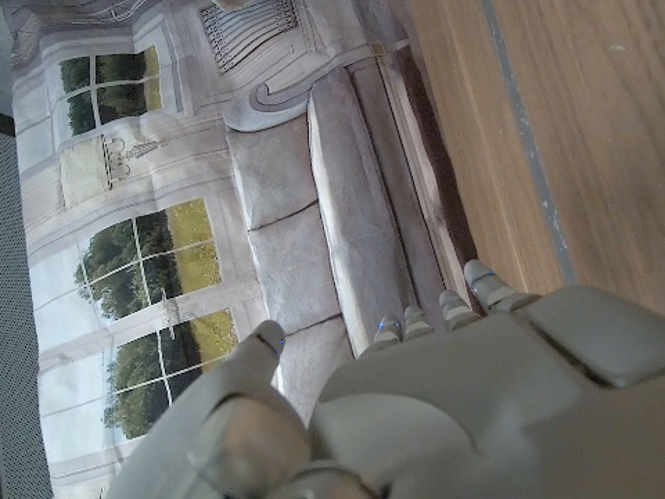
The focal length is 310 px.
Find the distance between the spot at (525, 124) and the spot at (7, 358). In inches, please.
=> 62.0
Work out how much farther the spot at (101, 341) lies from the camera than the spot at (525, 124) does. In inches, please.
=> 14.5
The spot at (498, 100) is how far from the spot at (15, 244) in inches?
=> 61.8
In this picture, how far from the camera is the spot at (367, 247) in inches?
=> 19.0
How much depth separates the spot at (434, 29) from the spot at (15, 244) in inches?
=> 31.0
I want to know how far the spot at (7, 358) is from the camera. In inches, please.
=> 44.5
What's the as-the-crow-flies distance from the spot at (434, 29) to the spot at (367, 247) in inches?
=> 11.5
